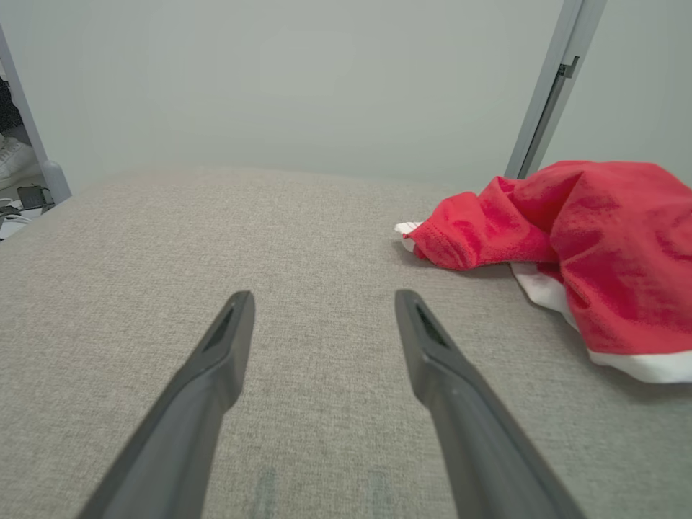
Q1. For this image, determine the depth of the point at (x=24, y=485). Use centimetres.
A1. 14.2

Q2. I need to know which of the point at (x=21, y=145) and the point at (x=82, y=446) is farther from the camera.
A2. point at (x=21, y=145)

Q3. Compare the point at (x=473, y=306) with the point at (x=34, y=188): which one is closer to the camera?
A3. point at (x=473, y=306)

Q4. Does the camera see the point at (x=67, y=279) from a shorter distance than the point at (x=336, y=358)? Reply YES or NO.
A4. NO

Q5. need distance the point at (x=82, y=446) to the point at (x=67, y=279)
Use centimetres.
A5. 13.4

